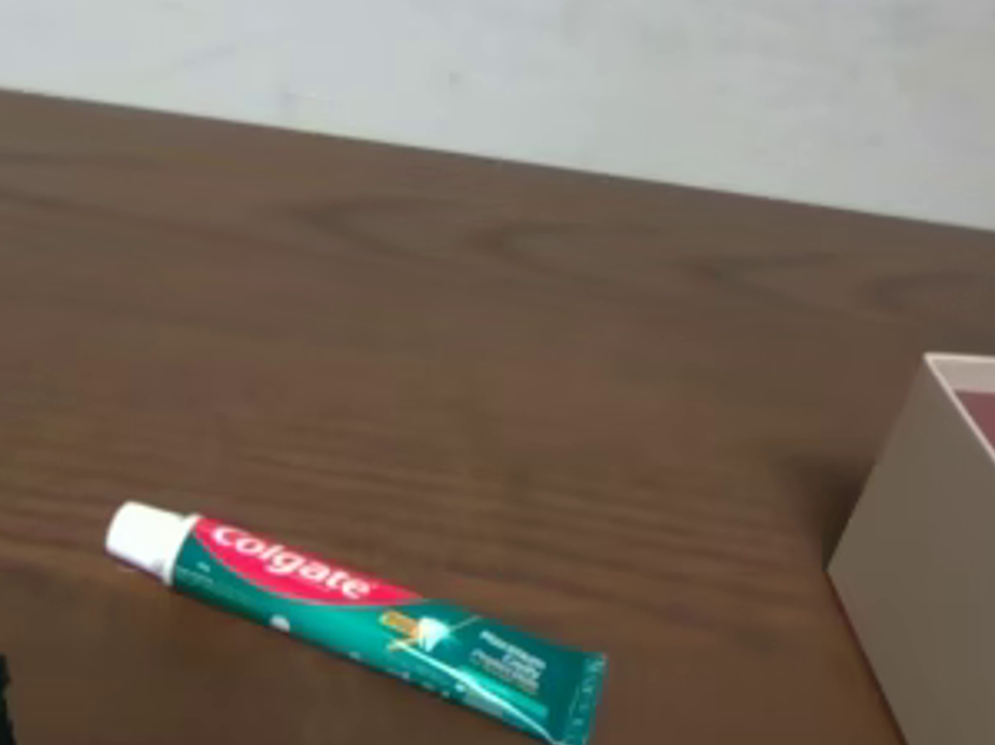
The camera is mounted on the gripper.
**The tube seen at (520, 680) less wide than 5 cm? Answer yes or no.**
yes

